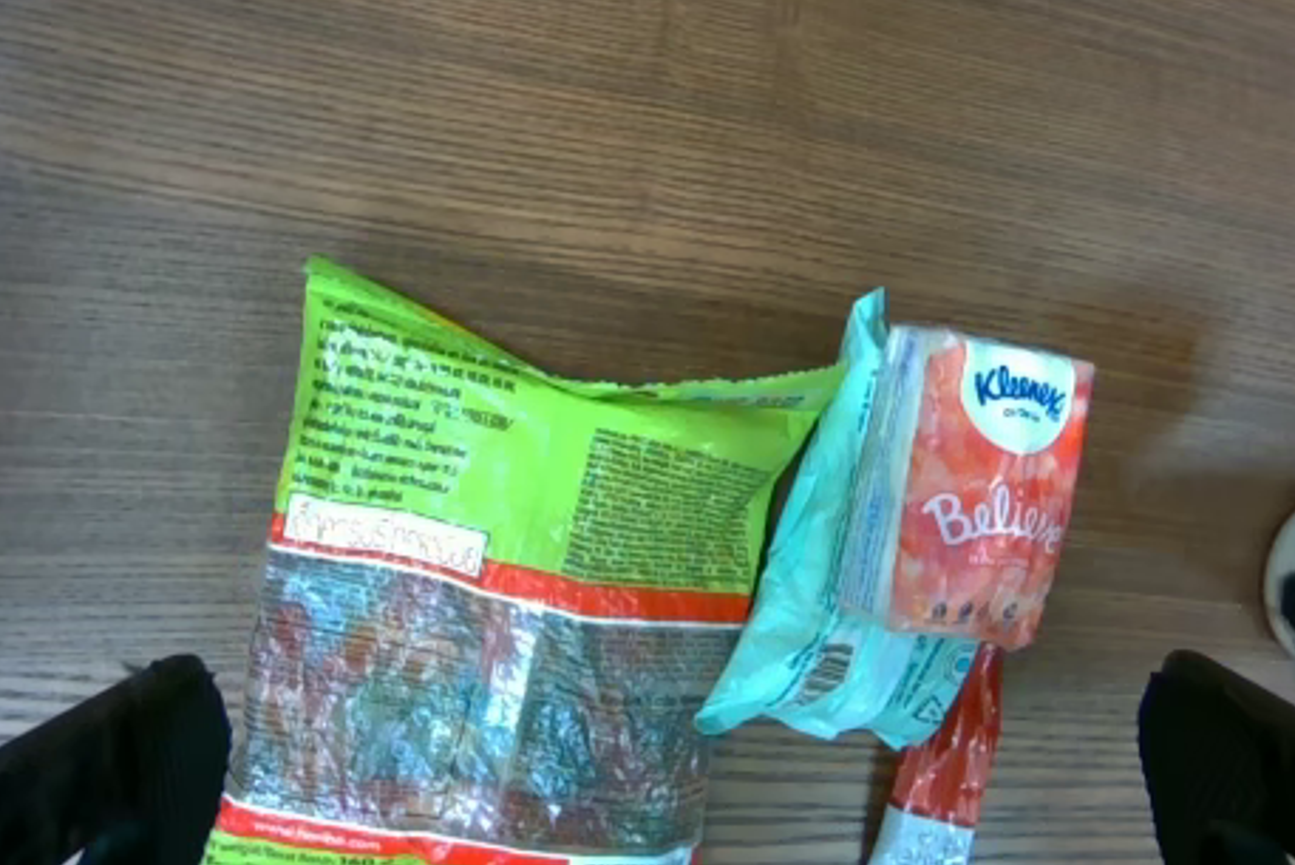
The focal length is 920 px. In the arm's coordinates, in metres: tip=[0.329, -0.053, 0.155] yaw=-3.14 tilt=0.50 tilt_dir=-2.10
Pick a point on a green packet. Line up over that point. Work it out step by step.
Green packet: pixel (511, 557)
Where the gripper would land: (535, 494)
Error right in the picture ≈ -0.006 m
Error up in the picture ≈ -0.016 m
Picture right, in the arm's axes = (cos(yaw), sin(yaw)) = (cos(-3.14), sin(-3.14)) = (-1.000, -0.002)
Picture up, in the arm's axes = (-sin(yaw), cos(yaw)) = (0.002, -1.000)
Move = error right * picture right + error up * picture up = -0.006 * (-1.000, -0.002) + (-0.016) * (0.002, -1.000) = (0.006, 0.016) m
New position = tip + move = (0.329, -0.053) + (0.006, 0.016) = (0.335, -0.037) m
Length of the move = sqrt(0.006^2 + 0.016^2) = 0.017 m
Lined up before moving (within 0.02 m)? 0.017 < 0.02, so yes
